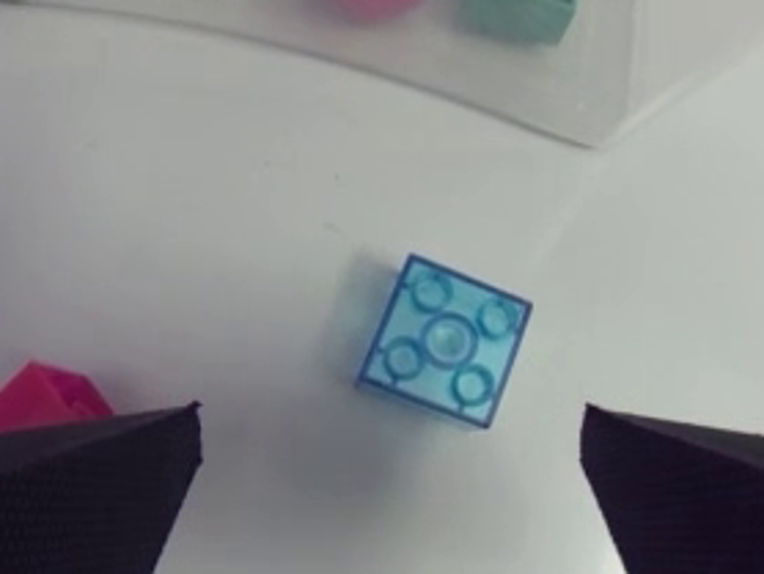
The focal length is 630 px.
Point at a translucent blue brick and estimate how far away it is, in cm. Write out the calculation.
Position in the image: (443, 347)
Edges: (384, 318), (509, 368)
Size in pixels = sqrt((509 - 384)^2 + (368 - 318)^2) = 135 px
Physical size ≈ 3.0 cm
Depth = focal length * physical size / size in pixels = 630 * 3.0 / 135 = 14.0 cm
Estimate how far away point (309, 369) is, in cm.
15.2
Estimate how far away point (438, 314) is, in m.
0.140
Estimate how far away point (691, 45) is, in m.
0.117
